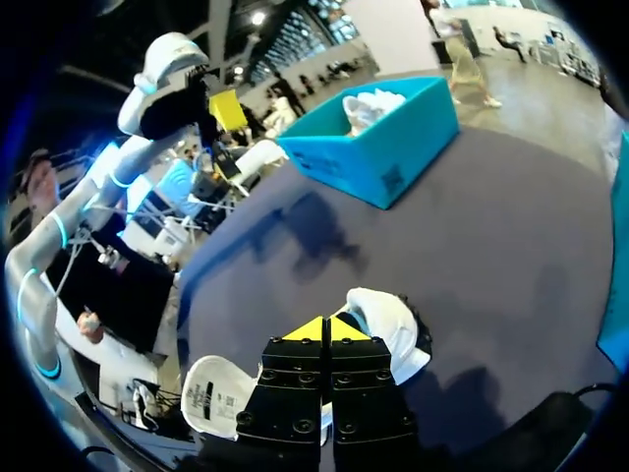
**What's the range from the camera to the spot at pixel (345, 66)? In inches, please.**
190.0in

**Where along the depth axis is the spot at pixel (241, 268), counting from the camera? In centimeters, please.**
47.6cm

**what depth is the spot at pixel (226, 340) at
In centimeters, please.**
35.5cm

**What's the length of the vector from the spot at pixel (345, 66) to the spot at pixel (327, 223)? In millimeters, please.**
7120mm

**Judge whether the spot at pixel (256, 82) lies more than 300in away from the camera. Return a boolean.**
false

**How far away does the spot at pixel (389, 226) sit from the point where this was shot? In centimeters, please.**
31.9cm

